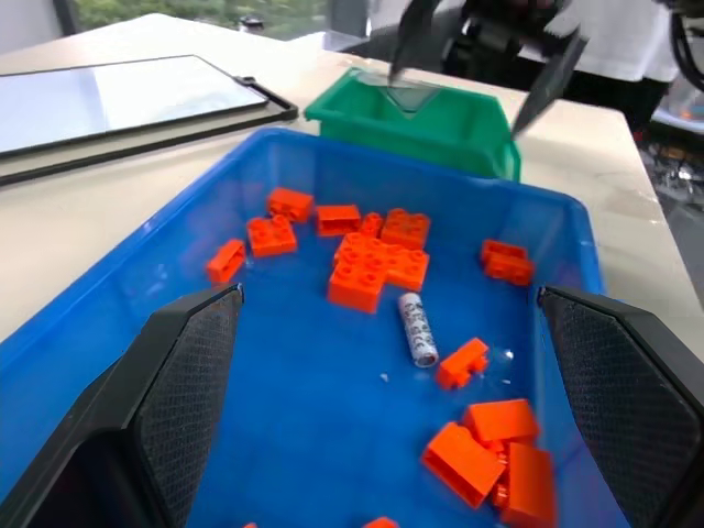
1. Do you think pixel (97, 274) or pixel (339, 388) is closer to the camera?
Pixel (97, 274) is closest.
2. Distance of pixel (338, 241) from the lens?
Depth: 31.1 centimetres.
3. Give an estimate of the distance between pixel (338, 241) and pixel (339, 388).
The distance is about 12.1 centimetres.
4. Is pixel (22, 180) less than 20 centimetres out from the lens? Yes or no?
no
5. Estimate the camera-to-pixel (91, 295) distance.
It's 18.2 centimetres away.
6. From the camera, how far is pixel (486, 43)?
Approximately 27.9 centimetres.
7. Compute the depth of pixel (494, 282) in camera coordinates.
29.9 centimetres or so.
